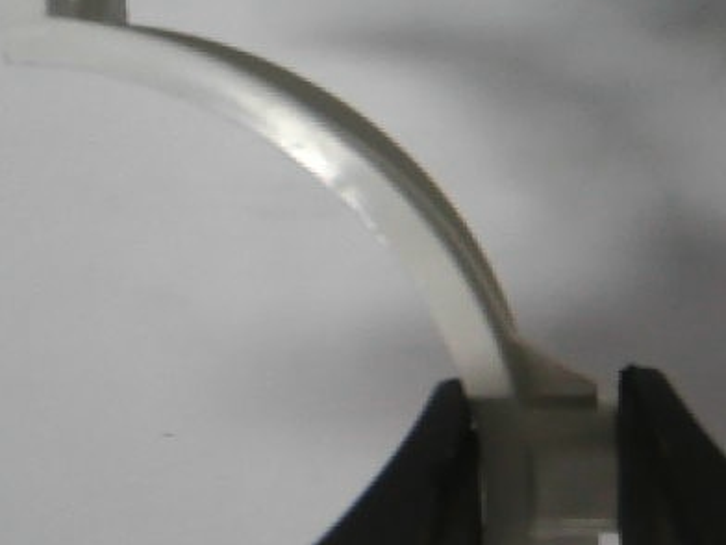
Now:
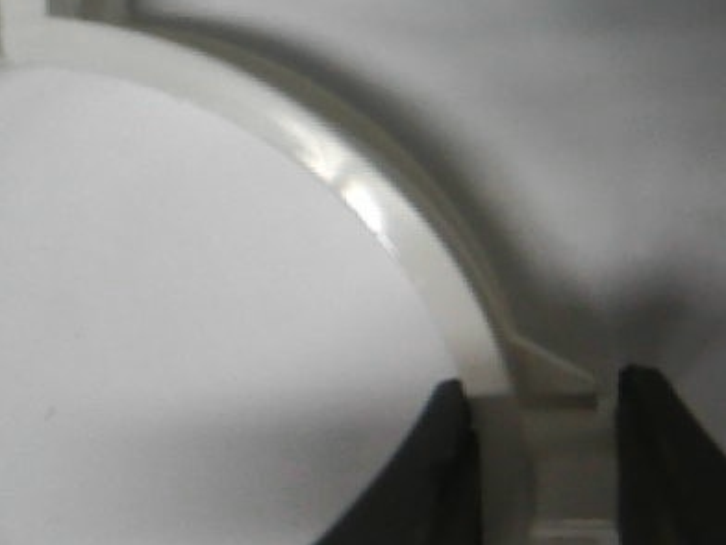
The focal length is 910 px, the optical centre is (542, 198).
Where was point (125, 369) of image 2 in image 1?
out of view
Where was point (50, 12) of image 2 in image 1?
moved
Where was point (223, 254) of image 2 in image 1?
out of view
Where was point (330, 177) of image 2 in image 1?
moved
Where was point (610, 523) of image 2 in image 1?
moved
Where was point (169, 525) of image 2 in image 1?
out of view
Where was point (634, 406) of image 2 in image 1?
on the gripper
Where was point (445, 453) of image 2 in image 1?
on the gripper
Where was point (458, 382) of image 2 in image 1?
on the gripper
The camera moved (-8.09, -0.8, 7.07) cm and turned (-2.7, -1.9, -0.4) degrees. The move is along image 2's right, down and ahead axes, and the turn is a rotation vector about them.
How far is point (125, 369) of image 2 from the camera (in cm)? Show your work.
In image 1: out of view, so can't triangulate
Estimated depth ≈ 13.5 cm
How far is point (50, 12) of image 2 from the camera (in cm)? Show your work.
In image 1: it moved, so can't triangulate
Estimated depth ≈ 10.9 cm
